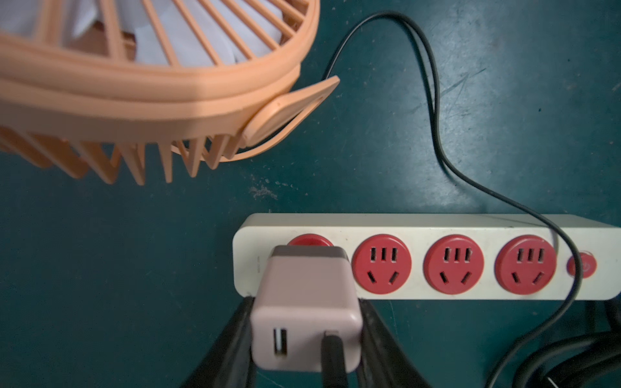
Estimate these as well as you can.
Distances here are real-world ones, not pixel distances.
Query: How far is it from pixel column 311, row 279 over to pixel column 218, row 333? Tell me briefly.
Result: Looks like 13.4 cm.
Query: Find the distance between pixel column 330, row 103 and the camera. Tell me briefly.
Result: Roughly 14.7 cm from the viewpoint.
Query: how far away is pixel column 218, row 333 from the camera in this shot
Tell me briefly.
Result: Around 17.1 cm.
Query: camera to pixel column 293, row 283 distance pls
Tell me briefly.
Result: About 8.3 cm.
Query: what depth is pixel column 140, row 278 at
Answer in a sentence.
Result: Its depth is about 16.4 cm.
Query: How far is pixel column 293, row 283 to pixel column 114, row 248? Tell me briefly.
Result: ~15.7 cm
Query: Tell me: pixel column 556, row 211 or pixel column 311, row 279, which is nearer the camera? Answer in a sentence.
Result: That would be pixel column 311, row 279.
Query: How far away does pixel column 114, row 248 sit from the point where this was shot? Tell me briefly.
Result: Approximately 16.0 cm.
